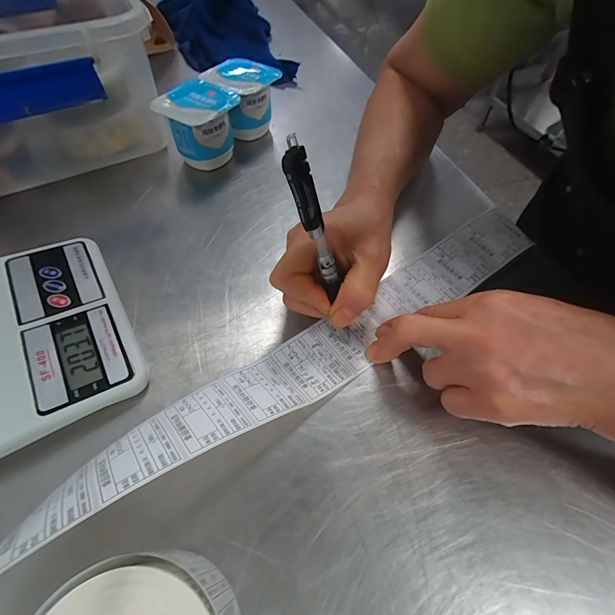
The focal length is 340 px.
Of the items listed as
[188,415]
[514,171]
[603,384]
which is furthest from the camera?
[514,171]

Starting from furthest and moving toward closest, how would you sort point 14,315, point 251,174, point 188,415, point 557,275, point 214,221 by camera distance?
point 557,275
point 251,174
point 214,221
point 14,315
point 188,415

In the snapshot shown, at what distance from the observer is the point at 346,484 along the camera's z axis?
209 mm

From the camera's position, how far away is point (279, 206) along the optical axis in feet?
1.121

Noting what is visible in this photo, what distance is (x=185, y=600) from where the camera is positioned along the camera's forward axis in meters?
0.139

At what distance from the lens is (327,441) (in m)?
0.221

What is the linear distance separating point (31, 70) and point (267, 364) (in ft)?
0.961

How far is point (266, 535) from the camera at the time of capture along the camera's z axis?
19.5 cm

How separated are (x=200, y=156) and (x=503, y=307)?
0.310 metres

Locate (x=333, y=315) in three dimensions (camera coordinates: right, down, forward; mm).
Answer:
(18, 6, 230)

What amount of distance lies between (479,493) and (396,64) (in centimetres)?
38.1

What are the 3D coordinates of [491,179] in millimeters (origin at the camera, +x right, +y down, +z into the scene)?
(950, -665, 1778)

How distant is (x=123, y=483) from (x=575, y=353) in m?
0.229

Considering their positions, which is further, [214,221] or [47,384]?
[214,221]

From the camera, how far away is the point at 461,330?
7.67 inches

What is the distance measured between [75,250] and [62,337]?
84mm

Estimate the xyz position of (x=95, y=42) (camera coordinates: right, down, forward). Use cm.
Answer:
(-16.8, -21.1, 27.3)

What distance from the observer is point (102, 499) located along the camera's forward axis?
0.515 feet

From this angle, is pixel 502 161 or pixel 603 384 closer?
pixel 603 384

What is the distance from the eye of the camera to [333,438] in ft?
0.728

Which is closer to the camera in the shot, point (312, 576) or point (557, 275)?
point (312, 576)

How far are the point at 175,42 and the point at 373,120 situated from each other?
41.7cm

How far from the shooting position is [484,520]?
0.657 feet
